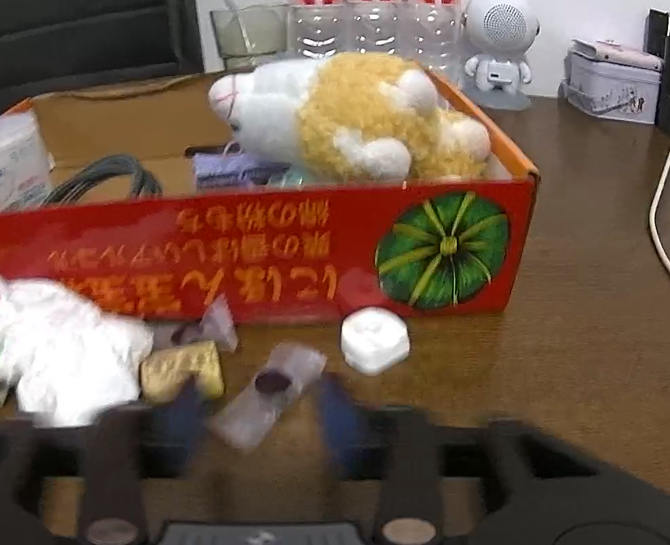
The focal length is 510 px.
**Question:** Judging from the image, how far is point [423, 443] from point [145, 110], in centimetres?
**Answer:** 38

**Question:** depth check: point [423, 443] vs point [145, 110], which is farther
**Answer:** point [145, 110]

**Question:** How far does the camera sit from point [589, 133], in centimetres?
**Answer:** 46

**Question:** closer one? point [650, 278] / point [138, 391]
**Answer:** point [138, 391]

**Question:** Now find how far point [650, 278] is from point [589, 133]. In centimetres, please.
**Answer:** 26

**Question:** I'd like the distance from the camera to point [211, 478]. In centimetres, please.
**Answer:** 16

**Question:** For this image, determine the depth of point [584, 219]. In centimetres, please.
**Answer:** 31

